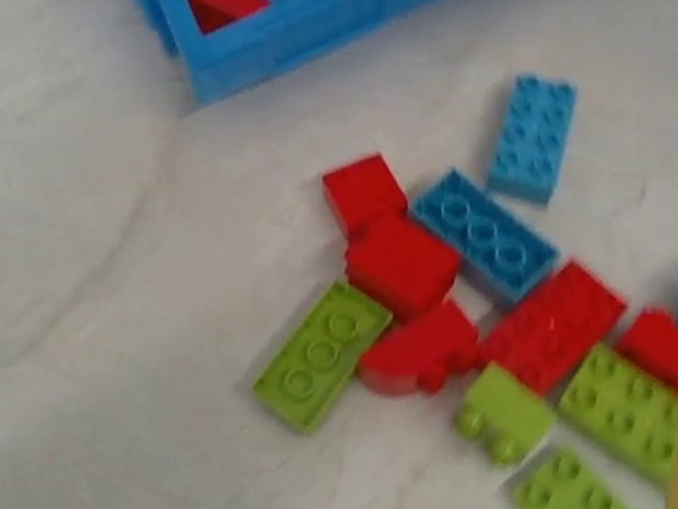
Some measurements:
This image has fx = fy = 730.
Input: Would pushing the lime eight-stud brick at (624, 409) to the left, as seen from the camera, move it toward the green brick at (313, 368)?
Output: Yes
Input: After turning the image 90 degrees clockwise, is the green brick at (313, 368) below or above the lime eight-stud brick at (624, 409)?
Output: Above
